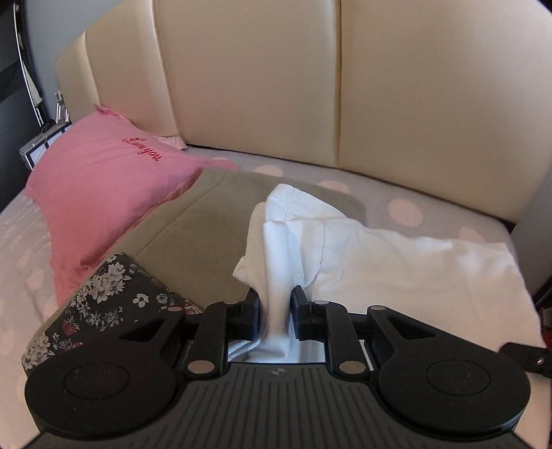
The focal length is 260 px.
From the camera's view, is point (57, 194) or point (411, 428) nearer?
point (411, 428)

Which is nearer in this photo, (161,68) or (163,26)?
(163,26)

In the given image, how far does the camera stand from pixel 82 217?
0.321m

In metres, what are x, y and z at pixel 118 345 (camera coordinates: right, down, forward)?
(-0.048, 0.034, 0.061)

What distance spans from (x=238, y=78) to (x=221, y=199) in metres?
0.256

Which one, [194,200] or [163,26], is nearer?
[194,200]

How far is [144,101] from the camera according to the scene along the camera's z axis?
520mm

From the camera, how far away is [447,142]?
0.316 meters

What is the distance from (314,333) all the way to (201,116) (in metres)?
0.512

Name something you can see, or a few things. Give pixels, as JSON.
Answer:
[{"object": "white garment", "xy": [380, 263]}]

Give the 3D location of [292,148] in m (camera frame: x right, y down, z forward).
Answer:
(0.027, -0.150, 0.454)

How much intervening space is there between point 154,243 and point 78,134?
50.4 centimetres

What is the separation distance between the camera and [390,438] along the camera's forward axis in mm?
36

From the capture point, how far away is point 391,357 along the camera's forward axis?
0.060 metres

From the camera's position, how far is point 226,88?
16.61 inches

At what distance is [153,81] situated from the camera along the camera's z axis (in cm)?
46.9

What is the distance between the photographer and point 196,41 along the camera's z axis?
0.369 m

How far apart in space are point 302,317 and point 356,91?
347 millimetres
